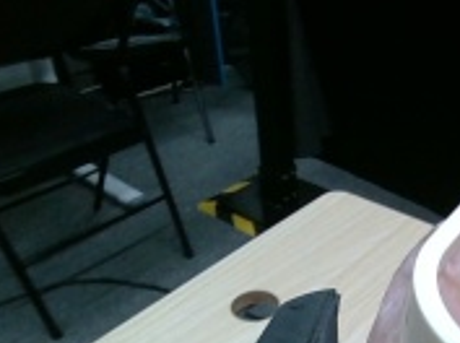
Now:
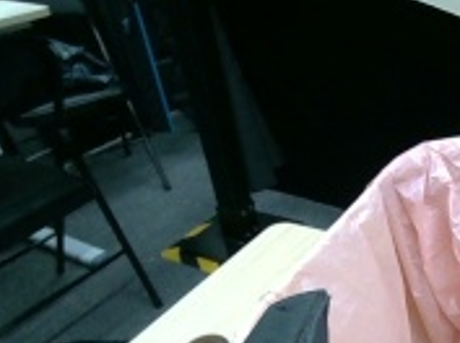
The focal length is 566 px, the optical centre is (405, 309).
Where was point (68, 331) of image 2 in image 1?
[99, 267]
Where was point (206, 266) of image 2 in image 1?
[241, 224]
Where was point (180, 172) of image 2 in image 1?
[226, 127]
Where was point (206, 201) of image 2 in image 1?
[248, 159]
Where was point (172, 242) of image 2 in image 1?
[210, 196]
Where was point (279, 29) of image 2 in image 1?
out of view
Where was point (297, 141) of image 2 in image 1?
[350, 113]
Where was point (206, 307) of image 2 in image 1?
[259, 263]
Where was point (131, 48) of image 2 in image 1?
out of view
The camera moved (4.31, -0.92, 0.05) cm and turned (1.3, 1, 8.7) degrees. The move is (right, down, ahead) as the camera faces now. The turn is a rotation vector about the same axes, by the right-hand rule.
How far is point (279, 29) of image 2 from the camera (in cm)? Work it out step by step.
Match in image 1: out of view, so can't triangulate
Estimated depth ≈ 142.2 cm
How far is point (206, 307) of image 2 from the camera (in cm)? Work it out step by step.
Match in image 1: (259, 263)
Lens distortion: small
Corrected for the turn = (259, 263) rotated by (-1.3, -1, -8.7) degrees = (244, 299)
Disparity in x = 244 − 206 = 38 px
Pixels from centre = 244 − 405 = -161 px
Depth = (focal length × move right − pixels from centre × move ahead) ÷ disparity = (566 × 4.31 − (-161) × 0.05) ÷ 38 = (2439.46 − (-8.05)) ÷ 38 = 2447.51 ÷ 38 = 64.4 cm
